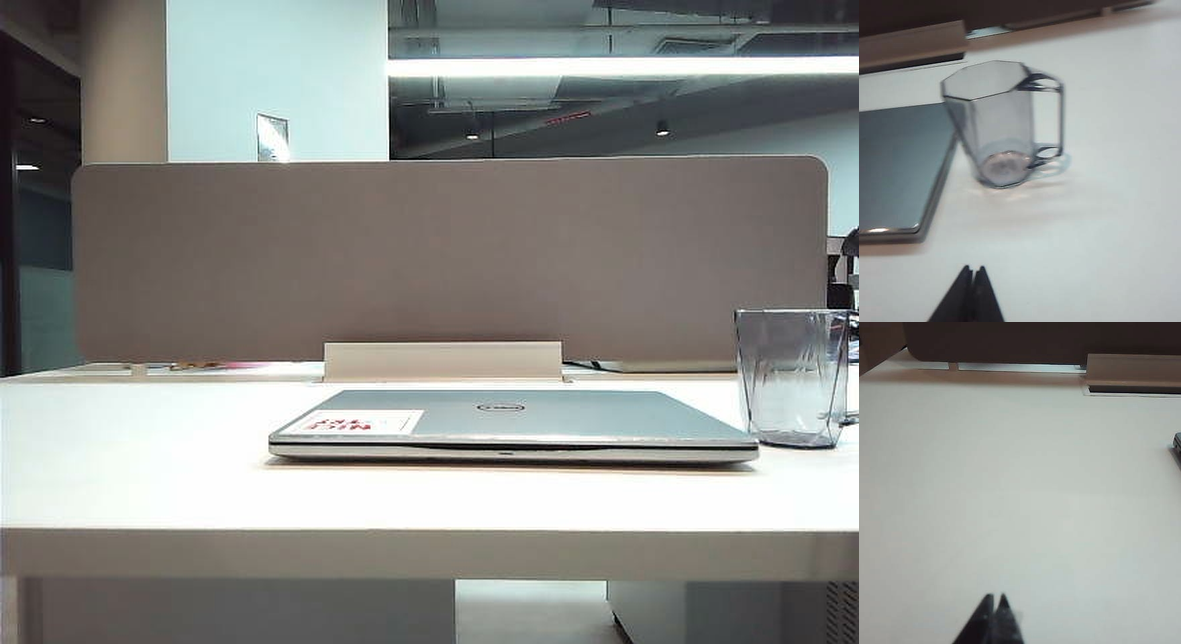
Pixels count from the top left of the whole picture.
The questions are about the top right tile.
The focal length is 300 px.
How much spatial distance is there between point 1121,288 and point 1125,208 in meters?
0.07

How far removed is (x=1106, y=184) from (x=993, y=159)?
0.352 feet

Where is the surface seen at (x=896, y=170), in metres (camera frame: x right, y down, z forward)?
(-0.131, 0.010, 0.317)

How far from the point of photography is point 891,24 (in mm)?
701

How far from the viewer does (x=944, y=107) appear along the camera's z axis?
0.42 meters

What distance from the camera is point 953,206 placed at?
0.956 ft

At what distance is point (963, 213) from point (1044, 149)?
0.10 m

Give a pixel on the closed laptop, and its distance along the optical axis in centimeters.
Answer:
(862, 171), 32.3 centimeters

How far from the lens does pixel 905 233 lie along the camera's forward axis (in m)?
0.25

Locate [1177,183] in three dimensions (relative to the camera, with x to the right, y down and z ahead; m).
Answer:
(0.139, 0.020, 0.279)

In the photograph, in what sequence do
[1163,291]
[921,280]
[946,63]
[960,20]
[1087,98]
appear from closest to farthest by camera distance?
[1163,291]
[921,280]
[1087,98]
[946,63]
[960,20]

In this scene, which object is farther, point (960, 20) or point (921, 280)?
point (960, 20)

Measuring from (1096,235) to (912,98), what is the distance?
0.40 meters

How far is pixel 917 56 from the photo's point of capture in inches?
27.28

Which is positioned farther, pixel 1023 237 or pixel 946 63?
pixel 946 63

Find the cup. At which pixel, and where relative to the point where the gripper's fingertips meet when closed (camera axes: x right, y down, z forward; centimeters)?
(1003, 123), offset (0.0, -6.8, 16.1)

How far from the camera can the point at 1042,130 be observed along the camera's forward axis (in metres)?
0.38

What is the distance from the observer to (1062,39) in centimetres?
62.8

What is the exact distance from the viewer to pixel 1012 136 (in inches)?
10.57
